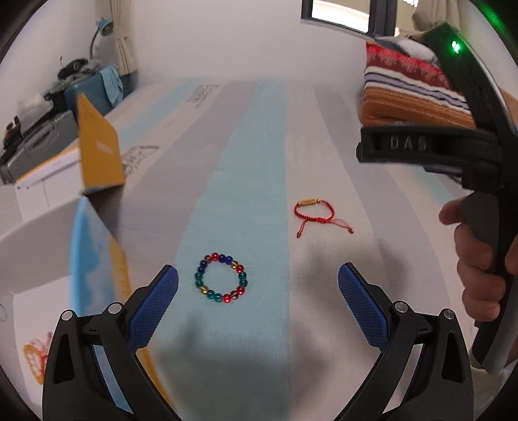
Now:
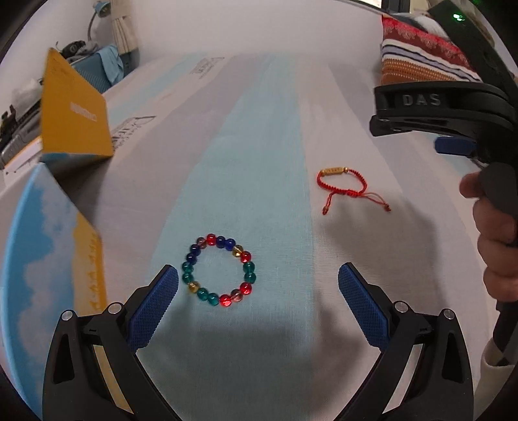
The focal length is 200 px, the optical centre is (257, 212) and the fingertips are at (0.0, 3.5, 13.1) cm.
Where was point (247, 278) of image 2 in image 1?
[241, 283]
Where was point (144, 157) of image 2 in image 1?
[154, 188]
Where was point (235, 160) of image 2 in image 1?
[231, 193]
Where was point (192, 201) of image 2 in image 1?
[198, 228]
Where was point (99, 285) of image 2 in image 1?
[127, 291]
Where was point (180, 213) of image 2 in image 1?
[190, 237]
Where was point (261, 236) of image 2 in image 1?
[251, 254]
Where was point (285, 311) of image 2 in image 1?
[269, 311]
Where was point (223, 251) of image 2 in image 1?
[223, 265]
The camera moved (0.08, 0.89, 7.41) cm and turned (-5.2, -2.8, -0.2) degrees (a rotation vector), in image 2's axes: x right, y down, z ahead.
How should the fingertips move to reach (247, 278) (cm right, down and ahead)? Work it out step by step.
In image 1: (241, 283)
Lens distortion: too large to triangulate
Estimated depth ≈ 15.7 cm
Right of the camera ≈ -0.8 cm
Down from the camera ≈ 5.4 cm
From the fingertips = (right, down, depth) − fingertips = (-0.8, 5.4, 15.7) − (0.0, 3.5, 13.1) = (-0.8, 1.9, 2.6) cm
Between the fingers? no
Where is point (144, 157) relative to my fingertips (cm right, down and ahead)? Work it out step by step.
In image 1: (154, 188)
Lens distortion: too large to triangulate
Estimated depth ≈ 27.0 cm
Right of the camera ≈ -17.8 cm
Down from the camera ≈ -8.7 cm
From the fingertips = (right, down, depth) − fingertips = (-17.8, -8.7, 27.0) − (0.0, 3.5, 13.1) = (-17.8, -12.2, 13.9) cm
Between the fingers? no
